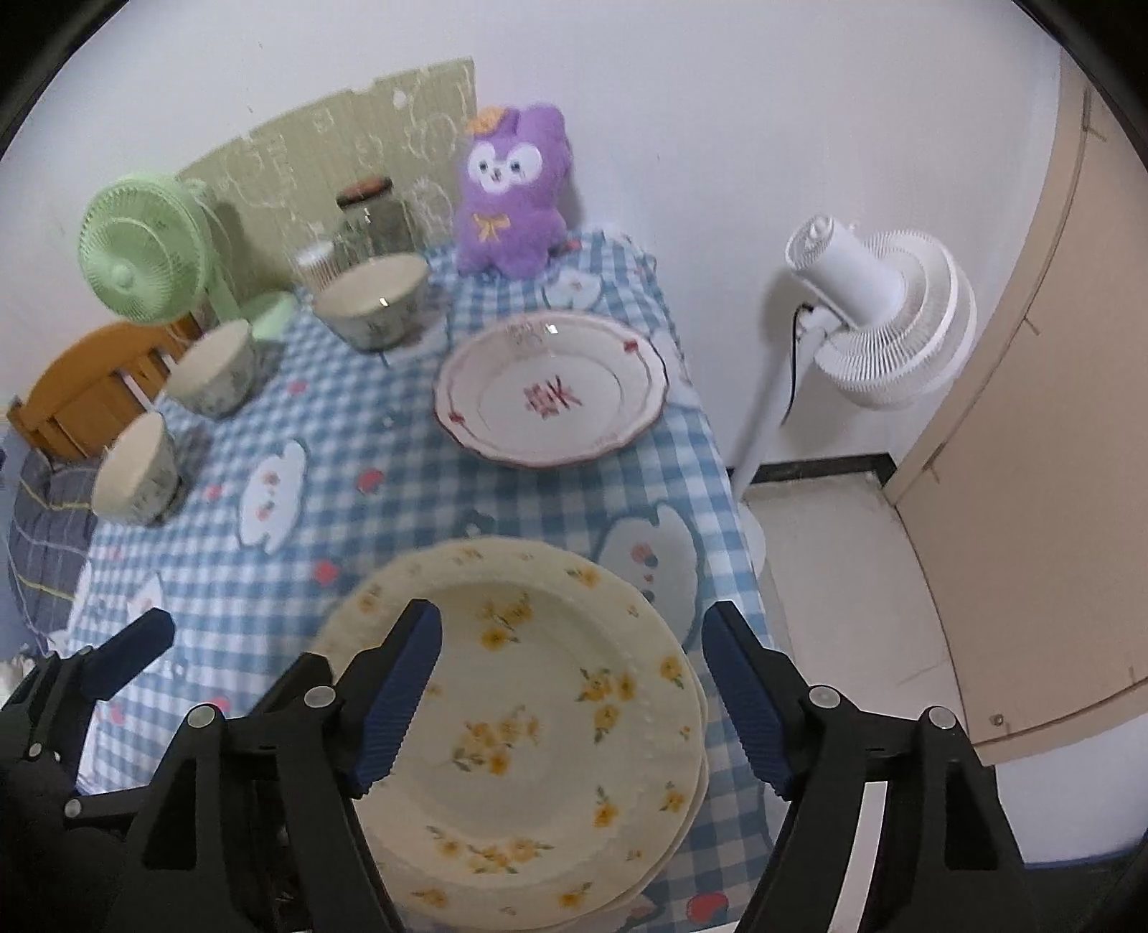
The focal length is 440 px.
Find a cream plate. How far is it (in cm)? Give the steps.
Position in the image: (547, 387)
Edges: (435, 389), (666, 389)
Size in pixels = 666 - 435 = 231 px
True size ≈ 17.4 cm
Depth = focal length · true size / size in pixels = 440 · 17.4 / 231 = 33.1 cm
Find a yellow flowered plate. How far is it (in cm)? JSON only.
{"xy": [544, 776], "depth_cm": 18.8}
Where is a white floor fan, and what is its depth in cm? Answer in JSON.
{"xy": [890, 331], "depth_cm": 43.3}
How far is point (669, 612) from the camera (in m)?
0.250
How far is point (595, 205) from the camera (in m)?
0.515
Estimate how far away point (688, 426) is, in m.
0.329
